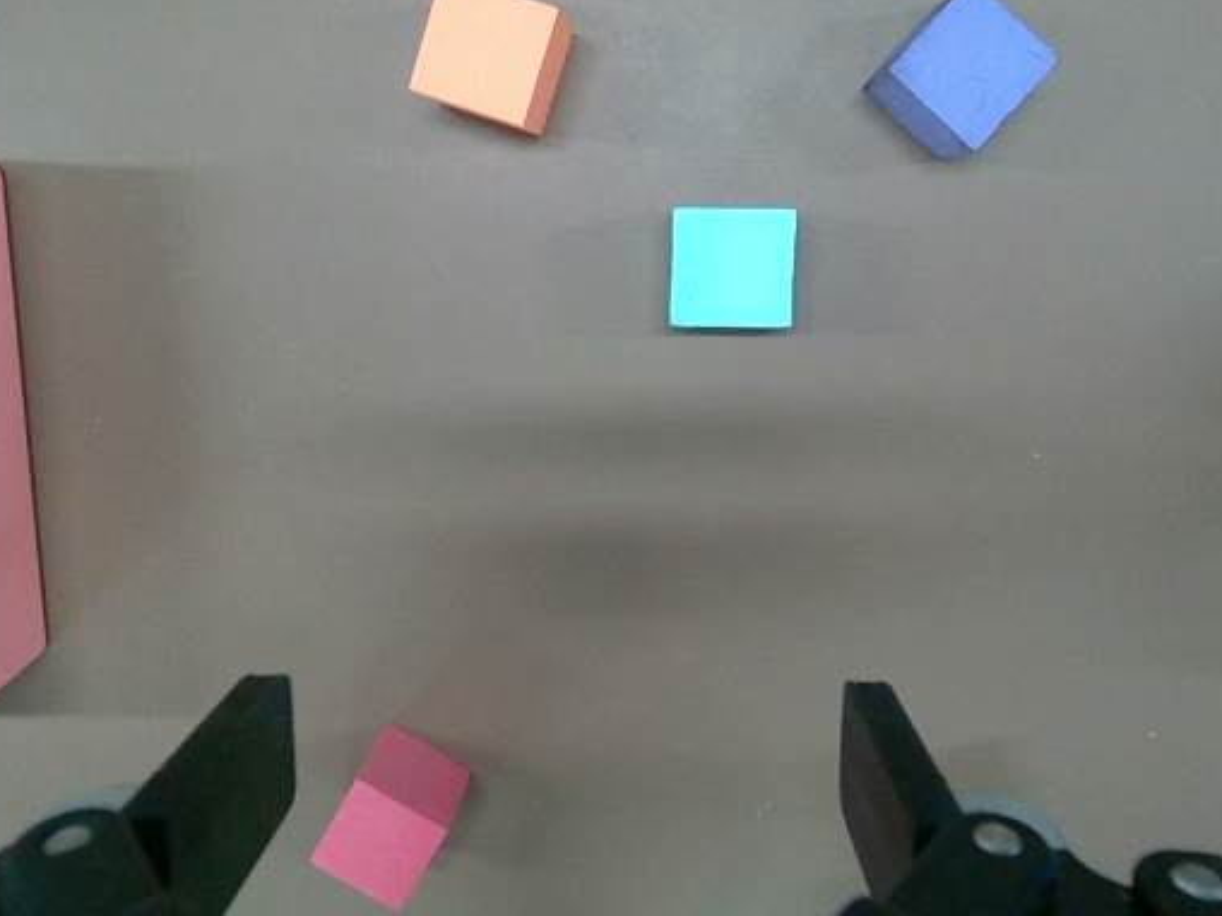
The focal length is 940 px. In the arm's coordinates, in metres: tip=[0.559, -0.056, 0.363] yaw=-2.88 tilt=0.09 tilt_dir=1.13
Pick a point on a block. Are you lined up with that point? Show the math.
Block: pixel (496, 44)
Going straight down, the gripper lands at: (650, 357)
Offset right in the picture ~ -0.070 m
Offset up in the picture ~ 0.164 m
Picture right, in the arm's axes = (cos(yaw), sin(yaw)) = (cos(-2.88), sin(-2.88)) = (-0.966, -0.259)
Picture up, in the arm's axes = (-sin(yaw), cos(yaw)) = (0.259, -0.966)
Move = offset right * picture right + offset up * picture up = -0.070 * (-0.966, -0.259) + 0.164 * (0.259, -0.966) = (0.110, -0.140) m
New position = tip + move = (0.559, -0.056) + (0.110, -0.140) = (0.669, -0.196) m
Length of the move = sqrt(0.110**2 + (-0.140)**2) = 0.178 m
Lined up (within 0.02 m)? 0.178 >= 0.02, so no
